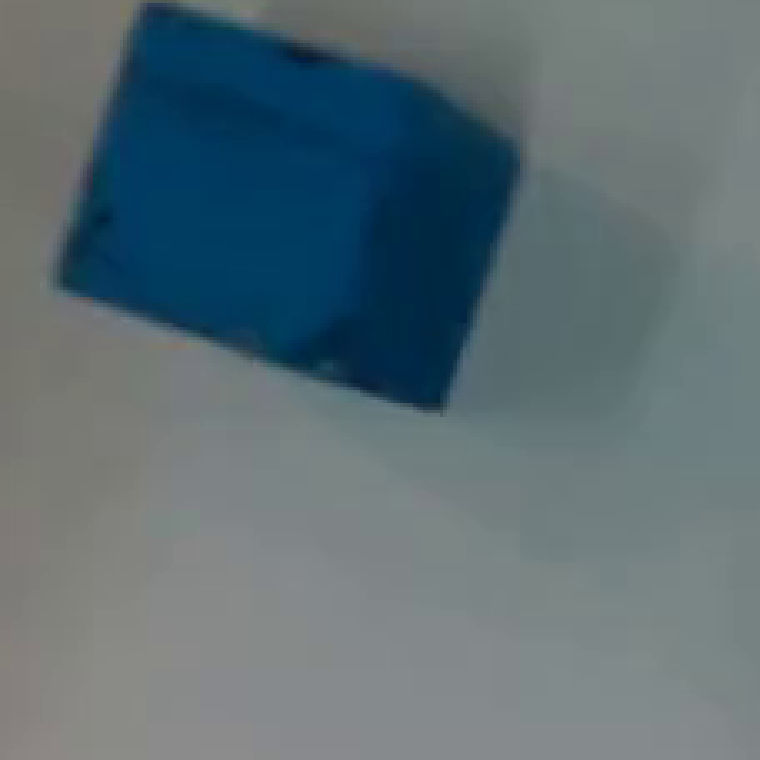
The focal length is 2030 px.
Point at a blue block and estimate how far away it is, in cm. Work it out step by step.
Position in the image: (291, 201)
Opposite edges: (101, 143), (488, 267)
Apparent size = sqrt((488 - 101)^2 + (267 - 143)^2) = 406 px
Actual size: about 6.7 cm
Distance from the camera = focal length * actual size / apparent size = 2030 * 6.7 / 406 = 33.5 cm
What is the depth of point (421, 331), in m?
0.34
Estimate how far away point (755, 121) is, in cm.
34.6
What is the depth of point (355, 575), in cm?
35.6
